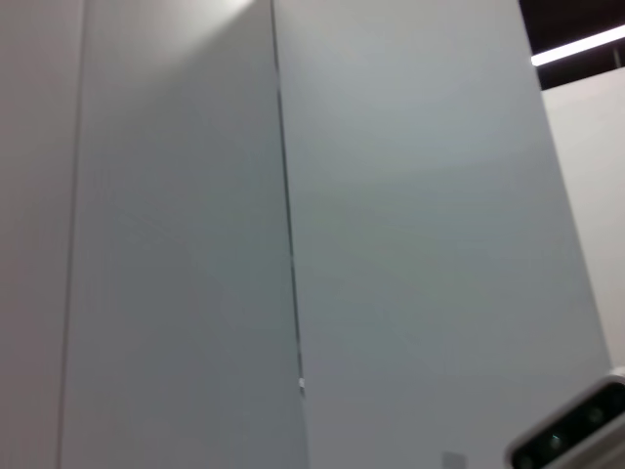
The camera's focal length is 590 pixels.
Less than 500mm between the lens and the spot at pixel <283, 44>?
No
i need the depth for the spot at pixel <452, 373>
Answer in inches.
Maybe 30.1in.
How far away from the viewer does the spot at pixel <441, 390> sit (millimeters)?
It's about 763mm away.
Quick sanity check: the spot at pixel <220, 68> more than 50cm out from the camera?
Yes
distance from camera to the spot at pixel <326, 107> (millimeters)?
That's 1000mm.
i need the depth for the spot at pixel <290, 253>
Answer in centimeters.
Estimated at 93.7cm.
